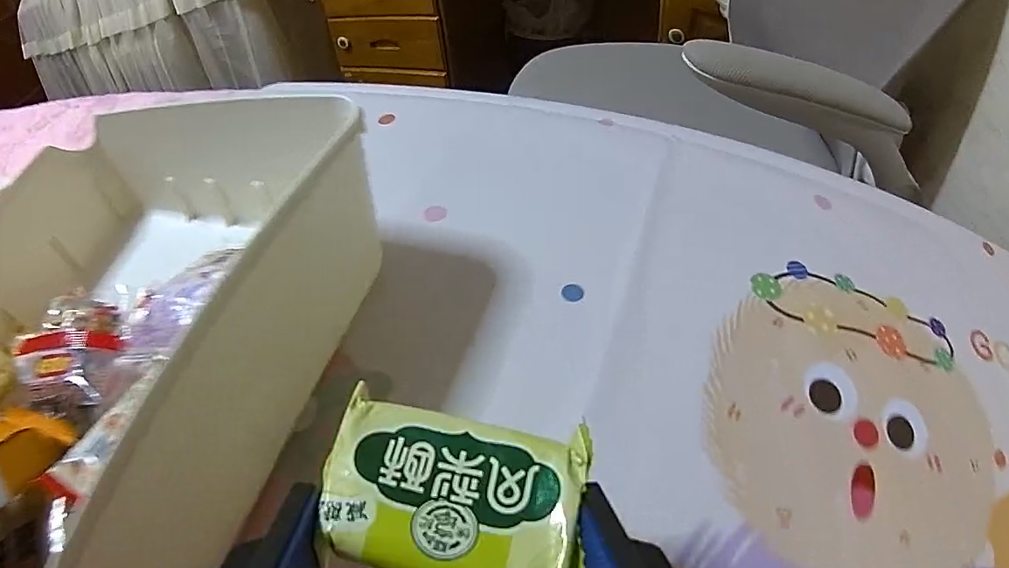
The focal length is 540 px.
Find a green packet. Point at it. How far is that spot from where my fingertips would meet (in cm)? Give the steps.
Where the fingertips would meet: pixel (450, 501), depth ≈ 12.9 cm
Green packet: pixel (426, 495), depth ≈ 10.7 cm
Forward = object depth - fingertip depth = 10.7 - 12.9 = -2.2 cm
Right of the fingertips ≈ -0.5 cm
Down from the fingertips ≈ -0.8 cm
Straight-line distance = sqrt(forward^2 + right^2 + down^2) = sqrt((-2.2)^2 + (-0.5)^2 + (-0.8)^2) = 2.4 cm
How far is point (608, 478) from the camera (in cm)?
18.9
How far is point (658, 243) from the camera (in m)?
0.25
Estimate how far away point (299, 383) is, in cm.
20.6
